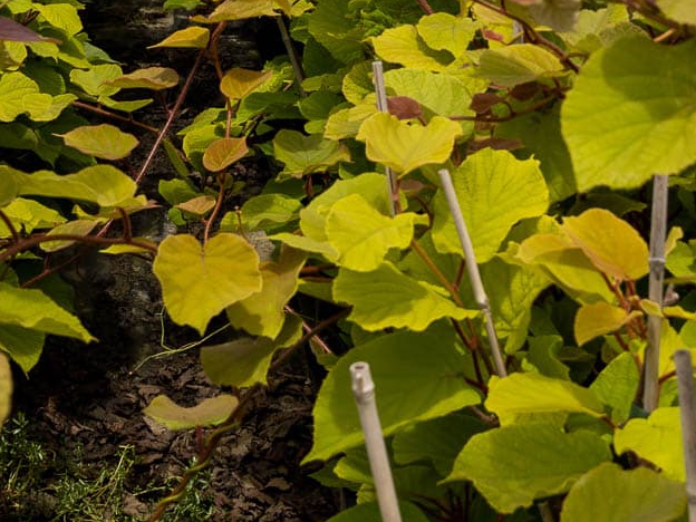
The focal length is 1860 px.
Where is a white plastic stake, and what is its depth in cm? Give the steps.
Pixel: (654, 293)
Edge pixels: (650, 411), (660, 176)
Apparent span = √((660 - 650)² + (411 - 176)²) = 235 px
Real span ≈ 15.7 cm
Distance from the camera = focal length × real span / apparent span = 1860 × 15.7 / 235 = 124.3 cm
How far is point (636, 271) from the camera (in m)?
1.21
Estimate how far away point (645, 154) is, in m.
1.05
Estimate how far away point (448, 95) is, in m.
1.65
